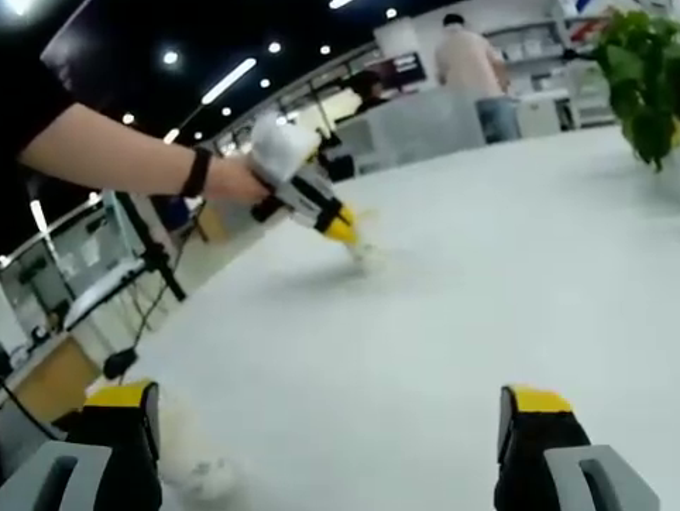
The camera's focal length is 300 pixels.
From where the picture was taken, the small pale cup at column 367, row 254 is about 442 mm away.
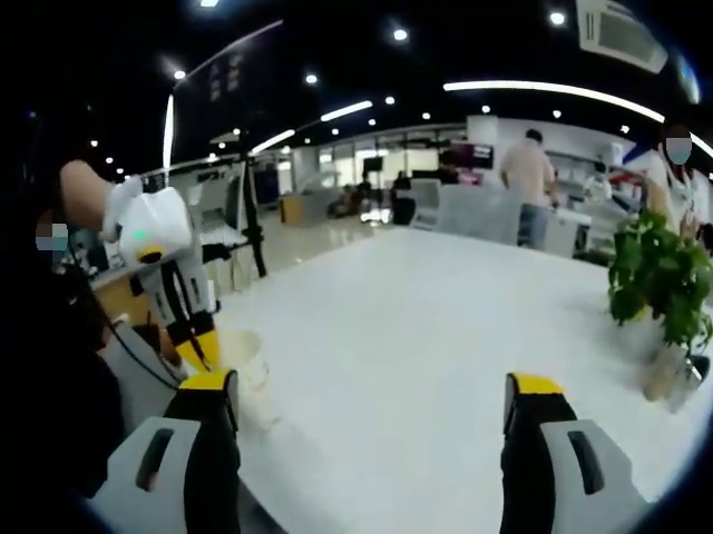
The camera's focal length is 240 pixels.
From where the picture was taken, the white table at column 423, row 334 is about 450 mm away.
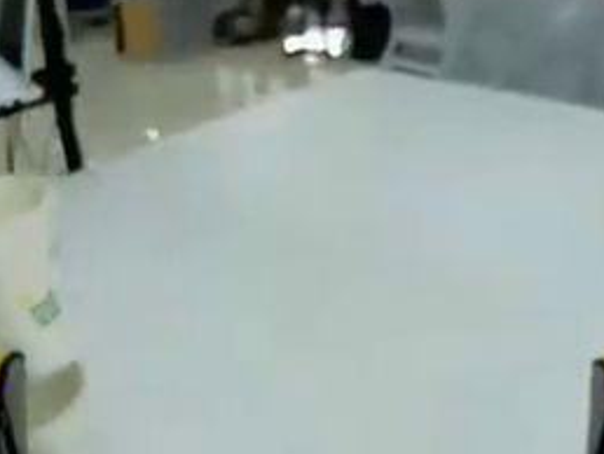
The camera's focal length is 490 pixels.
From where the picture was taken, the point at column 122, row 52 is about 4938 mm away.
